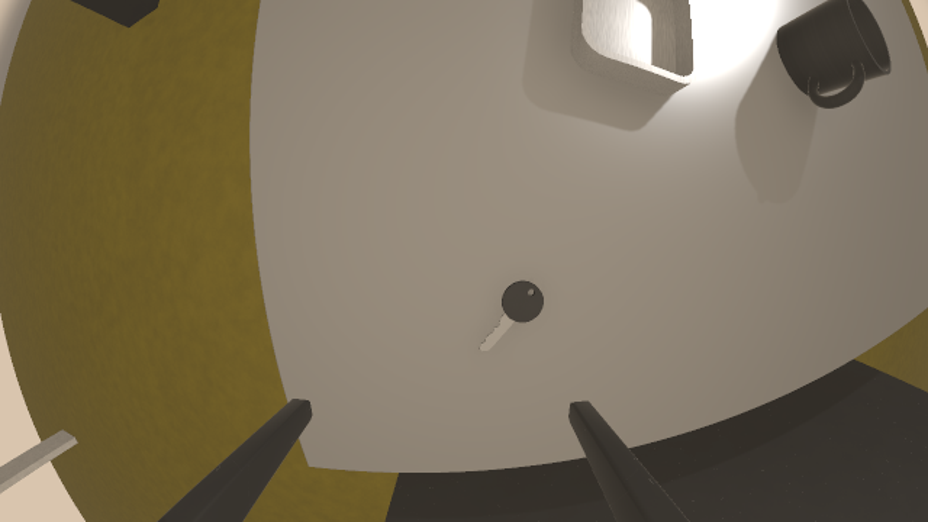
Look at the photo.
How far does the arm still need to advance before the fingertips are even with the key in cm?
About 8.6 cm.
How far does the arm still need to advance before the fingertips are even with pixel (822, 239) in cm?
About 8.2 cm.
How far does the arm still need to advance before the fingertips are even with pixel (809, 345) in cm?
About 8.2 cm.
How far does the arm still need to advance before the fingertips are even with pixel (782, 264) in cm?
About 8.3 cm.
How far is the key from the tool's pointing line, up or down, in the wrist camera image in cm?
Estimate: 1.7 cm up.
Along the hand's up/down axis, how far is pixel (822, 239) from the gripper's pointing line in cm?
Jog 6.4 cm up.
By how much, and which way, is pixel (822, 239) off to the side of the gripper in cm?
Just about 32.2 cm to the right.
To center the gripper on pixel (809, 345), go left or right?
Should be right.
